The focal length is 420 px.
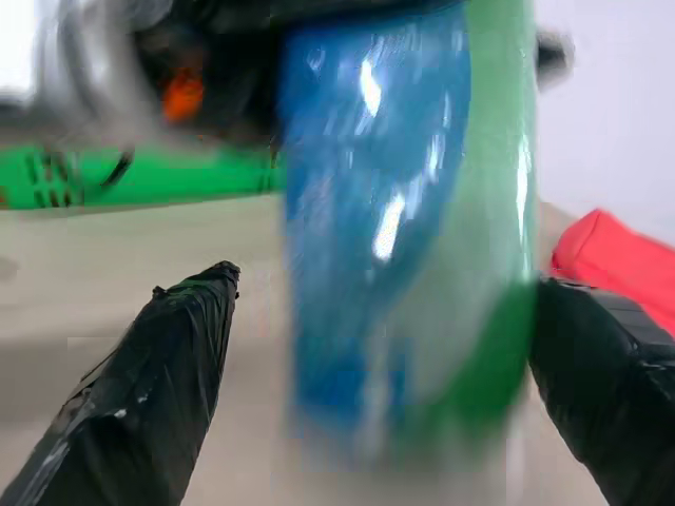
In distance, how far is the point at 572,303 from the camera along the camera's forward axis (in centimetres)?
7.5

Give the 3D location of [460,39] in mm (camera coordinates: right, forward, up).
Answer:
(23, 74, 38)

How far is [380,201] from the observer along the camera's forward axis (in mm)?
75

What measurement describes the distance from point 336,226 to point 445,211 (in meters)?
0.020

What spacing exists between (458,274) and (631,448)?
0.037 metres

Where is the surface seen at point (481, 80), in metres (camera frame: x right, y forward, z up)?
(0.027, 0.076, 0.032)

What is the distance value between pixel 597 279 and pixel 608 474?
0.417 meters

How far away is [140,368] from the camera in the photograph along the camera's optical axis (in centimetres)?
6.1

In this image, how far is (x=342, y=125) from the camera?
7.6cm

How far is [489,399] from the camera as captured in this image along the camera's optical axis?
8.1cm

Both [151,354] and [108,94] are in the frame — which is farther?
[108,94]

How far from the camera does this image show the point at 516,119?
0.078 metres

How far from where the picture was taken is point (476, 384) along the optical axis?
0.080 m

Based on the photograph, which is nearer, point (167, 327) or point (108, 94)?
point (167, 327)

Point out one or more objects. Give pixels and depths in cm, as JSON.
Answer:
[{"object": "bottle", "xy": [412, 211], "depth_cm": 7.5}]

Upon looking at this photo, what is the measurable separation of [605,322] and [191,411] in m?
0.072

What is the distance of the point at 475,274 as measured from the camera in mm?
77
